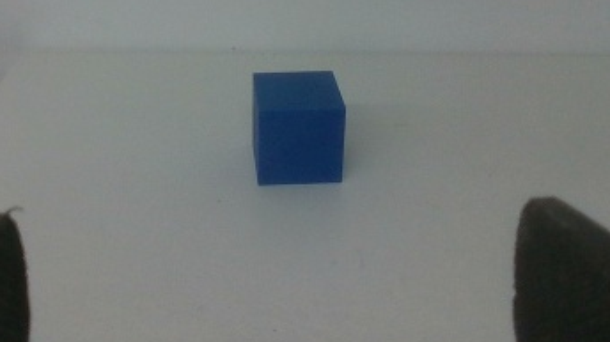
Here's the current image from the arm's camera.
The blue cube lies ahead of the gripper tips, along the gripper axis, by 30.8 cm.
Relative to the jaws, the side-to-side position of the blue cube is 2.7 cm to the right.
